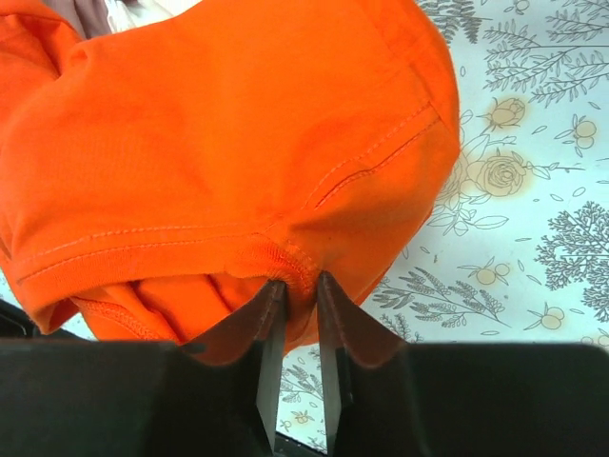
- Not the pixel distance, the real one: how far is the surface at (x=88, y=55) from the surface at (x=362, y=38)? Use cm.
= 13.5
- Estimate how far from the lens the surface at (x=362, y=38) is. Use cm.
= 16.4
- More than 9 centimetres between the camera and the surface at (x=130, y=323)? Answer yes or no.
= Yes
